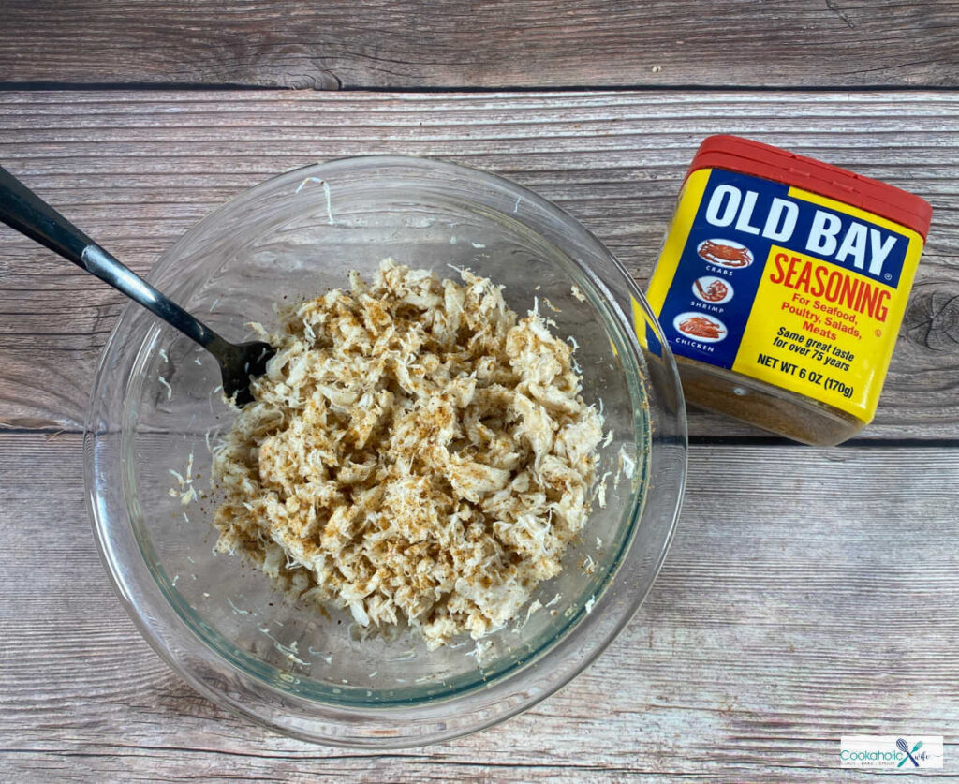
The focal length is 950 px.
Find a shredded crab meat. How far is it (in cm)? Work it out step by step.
Location: (409, 455)
Endpoints: (216, 512), (591, 406)
Apparent size = sqrt((591 - 216)**2 + (512 - 406)**2) = 390 px
Real size ~ 13.7 cm
Distance = focal length * real size / apparent size = 950 * 13.7 / 390 = 33.4 cm
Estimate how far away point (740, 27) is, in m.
0.40
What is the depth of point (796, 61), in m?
0.40
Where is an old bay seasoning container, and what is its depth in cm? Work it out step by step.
Location: (786, 286)
Endpoints: (765, 145), (805, 441)
Apparent size = sqrt((805 - 765)**2 + (441 - 145)**2) = 299 px
Real size ~ 10.8 cm
Distance = focal length * real size / apparent size = 950 * 10.8 / 299 = 34.3 cm
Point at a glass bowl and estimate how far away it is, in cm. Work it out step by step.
Location: (190, 416)
Endpoints: (185, 674), (568, 219)
Apparent size = sqrt((568 - 185)**2 + (674 - 219)**2) = 595 px
Real size ~ 21.6 cm
Distance = focal length * real size / apparent size = 950 * 21.6 / 595 = 34.5 cm
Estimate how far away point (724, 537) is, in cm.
38.6
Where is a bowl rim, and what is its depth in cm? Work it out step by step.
Location: (337, 716)
Endpoints: (217, 702), (592, 236)
Apparent size = sqrt((592 - 217)**2 + (702 - 236)**2) = 598 px
Real size ~ 20.8 cm
Distance = focal length * real size / apparent size = 950 * 20.8 / 598 = 33.0 cm
